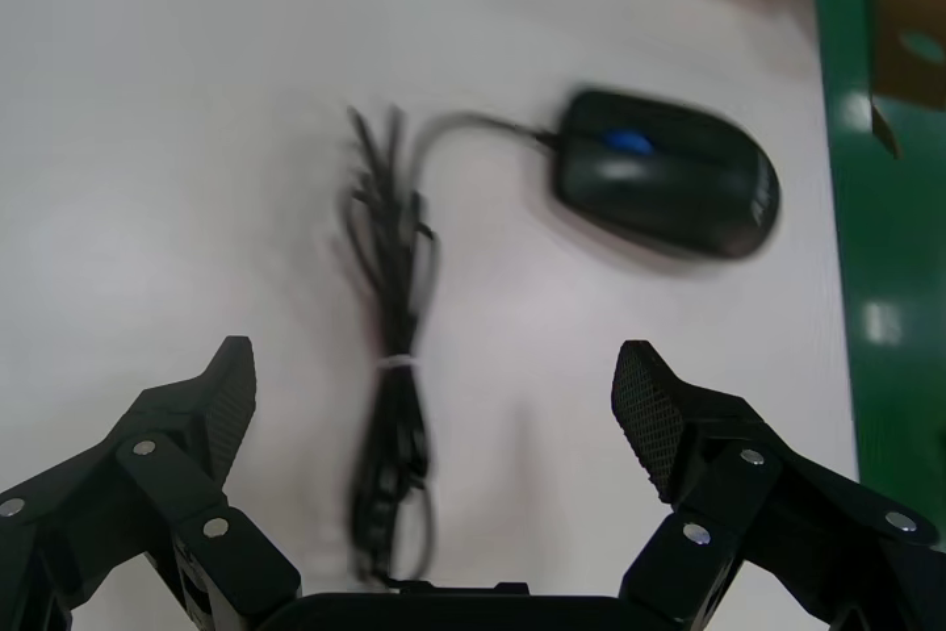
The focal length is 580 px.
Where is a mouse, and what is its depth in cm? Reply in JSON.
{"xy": [668, 170], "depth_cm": 23.8}
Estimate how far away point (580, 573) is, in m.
0.225
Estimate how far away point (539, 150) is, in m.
0.242
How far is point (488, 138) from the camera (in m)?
0.236
